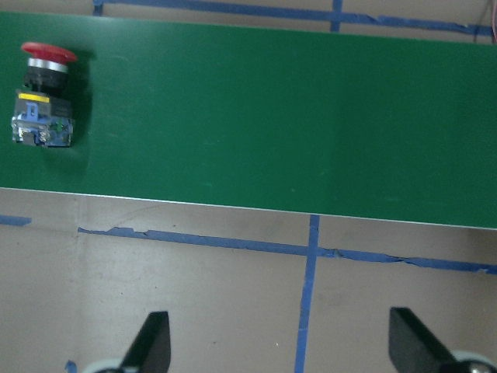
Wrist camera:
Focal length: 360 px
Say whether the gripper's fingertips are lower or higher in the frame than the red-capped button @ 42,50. The gripper's fingertips are lower in the frame.
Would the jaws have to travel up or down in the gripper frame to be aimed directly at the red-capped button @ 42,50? It's up.
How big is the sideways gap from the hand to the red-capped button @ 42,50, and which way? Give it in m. Close to 0.177 m to the left.
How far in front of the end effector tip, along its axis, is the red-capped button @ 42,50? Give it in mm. The red-capped button @ 42,50 is 139 mm ahead.
